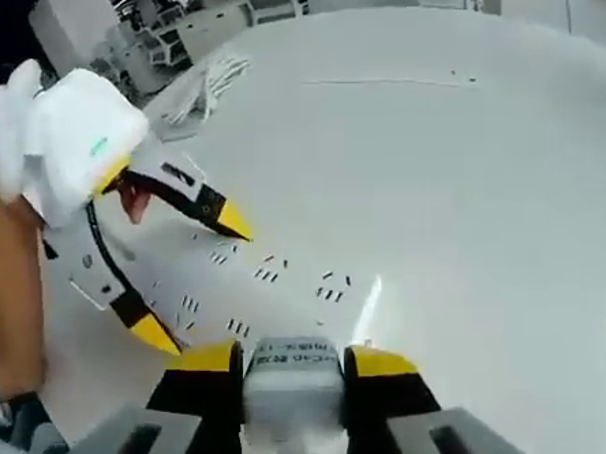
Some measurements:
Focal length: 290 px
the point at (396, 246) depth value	210 mm.
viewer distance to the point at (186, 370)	82 mm.
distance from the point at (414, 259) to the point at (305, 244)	87 mm.
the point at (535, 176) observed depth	209 mm.
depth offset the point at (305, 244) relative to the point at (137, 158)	54 mm.
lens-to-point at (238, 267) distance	205 mm.
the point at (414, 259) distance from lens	200 mm.
